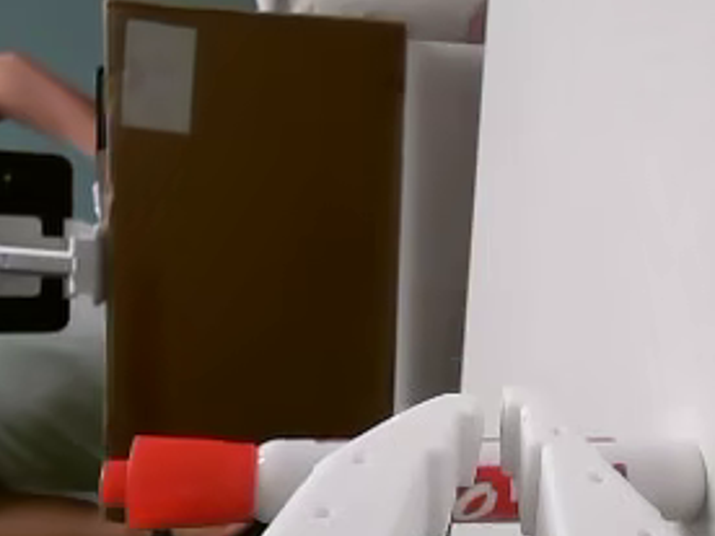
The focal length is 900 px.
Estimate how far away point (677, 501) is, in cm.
19.1
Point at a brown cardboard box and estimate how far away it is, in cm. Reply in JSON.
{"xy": [257, 125], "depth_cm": 68.1}
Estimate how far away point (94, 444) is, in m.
1.081
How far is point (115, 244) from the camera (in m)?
0.665
